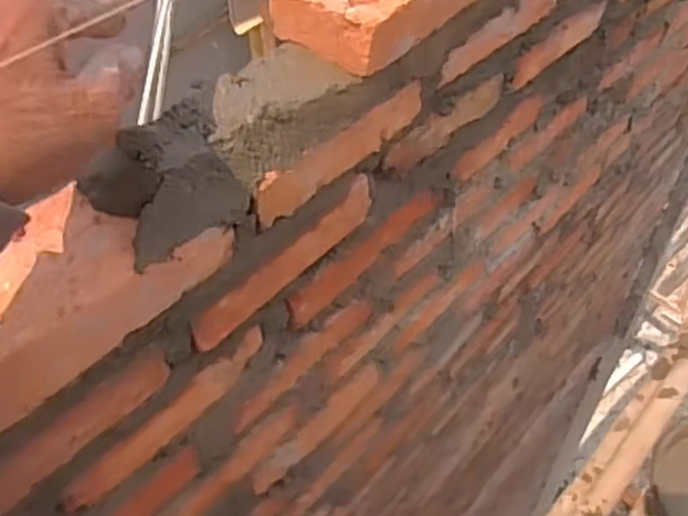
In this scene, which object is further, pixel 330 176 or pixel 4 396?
pixel 330 176

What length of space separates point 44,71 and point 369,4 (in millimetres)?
198

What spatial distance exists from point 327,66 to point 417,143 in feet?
0.38

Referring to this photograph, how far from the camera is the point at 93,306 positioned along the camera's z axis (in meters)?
0.39

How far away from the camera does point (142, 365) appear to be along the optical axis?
442 millimetres

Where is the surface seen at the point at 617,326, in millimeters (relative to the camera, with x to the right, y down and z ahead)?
(671, 166, 1756)

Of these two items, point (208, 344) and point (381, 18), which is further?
point (208, 344)

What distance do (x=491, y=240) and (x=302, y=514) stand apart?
1.101 ft

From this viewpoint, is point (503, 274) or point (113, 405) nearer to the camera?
point (113, 405)

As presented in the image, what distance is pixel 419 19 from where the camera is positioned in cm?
45.5

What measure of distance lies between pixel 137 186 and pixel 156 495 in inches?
9.52

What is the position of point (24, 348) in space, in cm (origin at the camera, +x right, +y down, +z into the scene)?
(-14.2, 4.0, 36.7)

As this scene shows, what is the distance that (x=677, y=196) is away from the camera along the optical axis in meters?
1.45

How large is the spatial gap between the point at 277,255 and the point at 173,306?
78 mm

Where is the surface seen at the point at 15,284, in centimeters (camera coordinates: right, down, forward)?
(-15.7, 1.2, 39.3)

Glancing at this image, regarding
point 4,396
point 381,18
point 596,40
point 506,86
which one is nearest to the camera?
point 4,396

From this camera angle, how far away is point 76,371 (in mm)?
400

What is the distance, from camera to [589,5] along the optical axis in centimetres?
63.7

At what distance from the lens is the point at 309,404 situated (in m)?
0.64

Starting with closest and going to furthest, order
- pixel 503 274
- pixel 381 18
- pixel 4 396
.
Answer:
1. pixel 4 396
2. pixel 381 18
3. pixel 503 274

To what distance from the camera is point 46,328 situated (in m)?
0.37

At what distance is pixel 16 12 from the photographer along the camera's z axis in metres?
0.30

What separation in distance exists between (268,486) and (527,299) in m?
0.50
